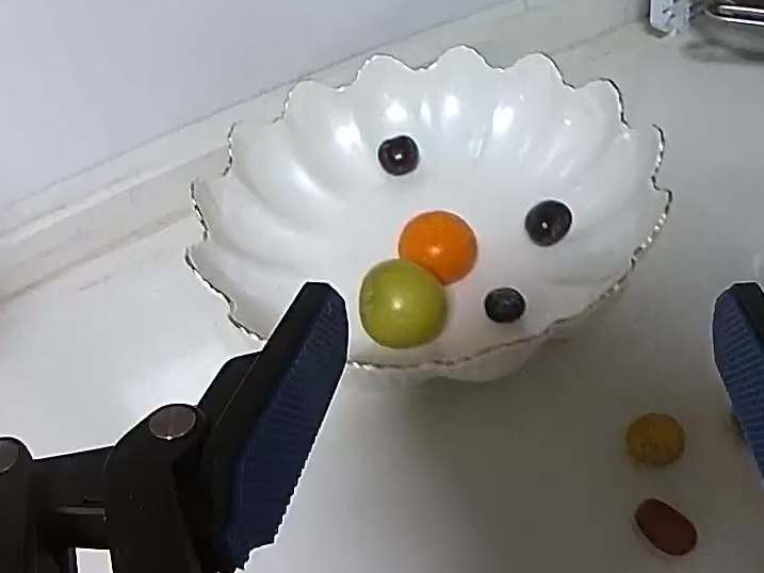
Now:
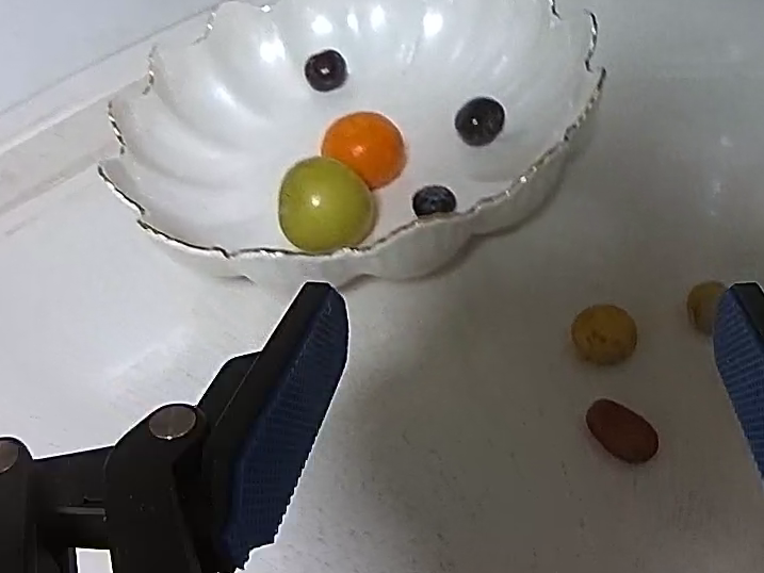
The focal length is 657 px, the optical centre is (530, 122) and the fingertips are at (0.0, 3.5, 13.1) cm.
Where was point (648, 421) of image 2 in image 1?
[689, 518]
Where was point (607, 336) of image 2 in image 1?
[659, 443]
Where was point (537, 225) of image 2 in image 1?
[598, 333]
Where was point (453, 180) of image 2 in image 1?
[522, 282]
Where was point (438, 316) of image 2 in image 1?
[505, 415]
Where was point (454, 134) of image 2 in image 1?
[523, 234]
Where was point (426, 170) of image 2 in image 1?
[497, 270]
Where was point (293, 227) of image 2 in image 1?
[374, 326]
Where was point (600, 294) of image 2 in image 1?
[654, 403]
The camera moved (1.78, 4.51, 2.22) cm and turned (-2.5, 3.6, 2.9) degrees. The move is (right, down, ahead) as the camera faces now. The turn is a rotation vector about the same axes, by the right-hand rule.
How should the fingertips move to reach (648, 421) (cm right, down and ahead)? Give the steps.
Same point in image 1: (689, 518)
Lens distortion: too large to triangulate
Estimated depth: about 24.4 cm
Right of the camera: about 4.8 cm
Down from the camera: about 12.1 cm
Offset = (right, down, depth) - fingertips = (4.8, 12.1, 24.4) - (0.0, 3.5, 13.1) = (4.8, 8.6, 11.3) cm
Would closing now pinch that exact spot? no
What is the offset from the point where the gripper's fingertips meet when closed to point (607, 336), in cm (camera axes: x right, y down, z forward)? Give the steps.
Same point in image 1: (659, 443)
Lens distortion: too large to triangulate
Estimated depth: about 25.9 cm
Right of the camera: about 3.2 cm
Down from the camera: about 8.8 cm
Offset = (right, down, depth) - fingertips = (3.2, 8.8, 25.9) - (0.0, 3.5, 13.1) = (3.2, 5.3, 12.8) cm
Would closing now pinch that exact spot? no
